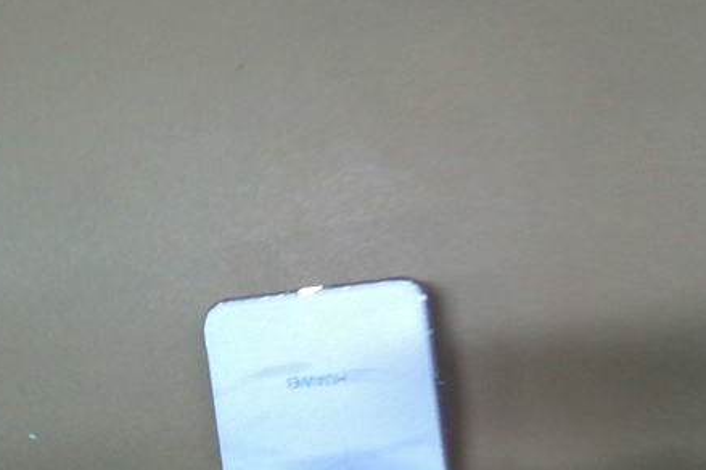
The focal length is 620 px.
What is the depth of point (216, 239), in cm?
22.0
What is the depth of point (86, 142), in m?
0.225
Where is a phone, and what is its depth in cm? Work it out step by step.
Location: (324, 372)
Edges: (219, 437), (439, 408)
Size in pixels = √((439 - 219)² + (437 - 408)²) = 222 px
Actual size ≈ 7.3 cm
Distance from the camera = focal length · actual size / size in pixels = 620 · 7.3 / 222 = 20.4 cm
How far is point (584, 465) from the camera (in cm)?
20.9
